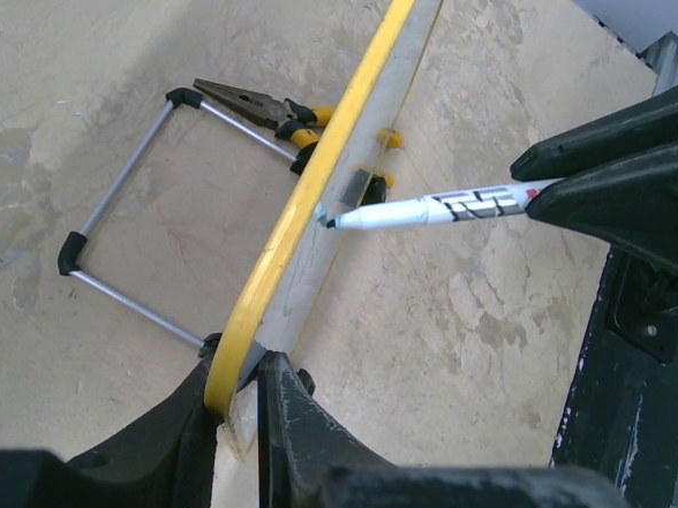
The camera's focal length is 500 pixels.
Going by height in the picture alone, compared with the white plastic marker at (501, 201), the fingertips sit lower.
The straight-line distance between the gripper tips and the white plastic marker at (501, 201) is 94 millimeters.
